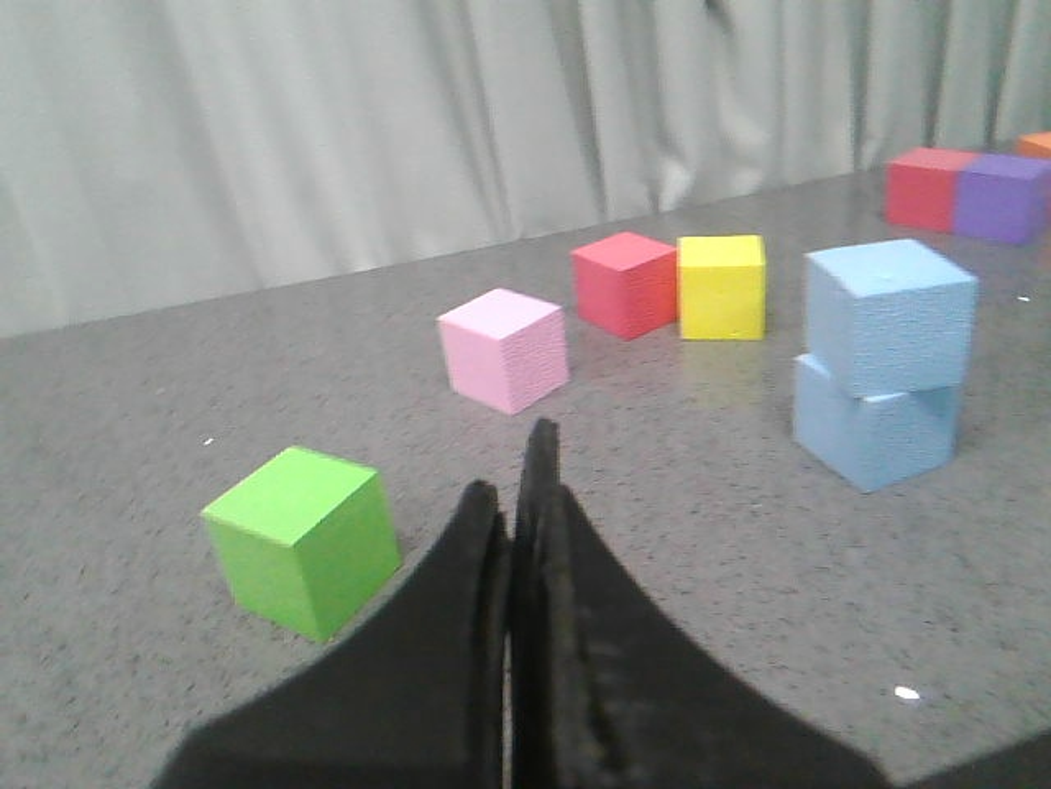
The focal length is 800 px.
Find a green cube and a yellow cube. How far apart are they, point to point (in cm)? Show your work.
Green cube: at (301, 533), depth: about 36.4 cm
Yellow cube: at (720, 267), depth: about 58.5 cm
Gap across the image: about 28.2 cm
Depth gap = 58.5 - 36.4 = 22.1 cm
Straight-line distance = sqrt(gap across the image^2 + depth gap^2) = sqrt(28.2^2 + 22.1^2) = 35.8 cm
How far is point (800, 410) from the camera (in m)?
0.475
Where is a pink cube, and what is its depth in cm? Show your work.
Position in the image: (501, 337)
Opposite edges: (447, 363), (563, 339)
Size in the image = sqrt((563 - 447)^2 + (363 - 339)^2) = 118 px
True size: about 8.4 cm
Distance = focal length * true size / size in the image = 800 * 8.4 / 118 = 56.9 cm
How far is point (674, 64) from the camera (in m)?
0.824
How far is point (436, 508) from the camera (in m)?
0.469
